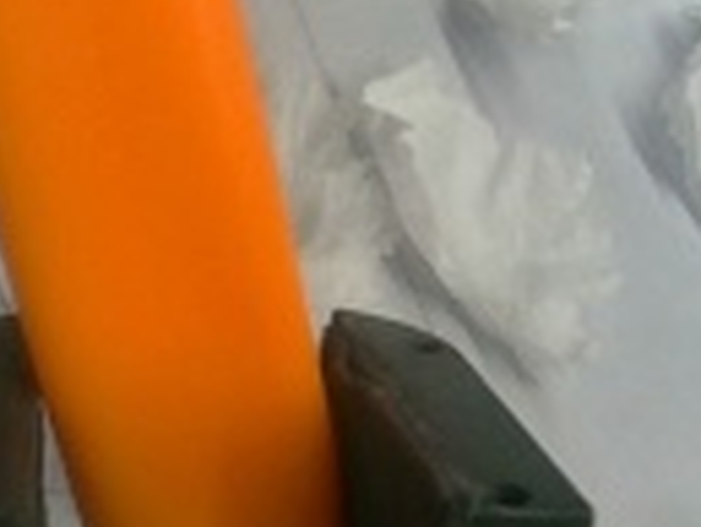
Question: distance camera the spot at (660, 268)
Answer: About 22.9 centimetres.

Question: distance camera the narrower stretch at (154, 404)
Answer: About 8.5 centimetres.

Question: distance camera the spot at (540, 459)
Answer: About 8.3 centimetres.

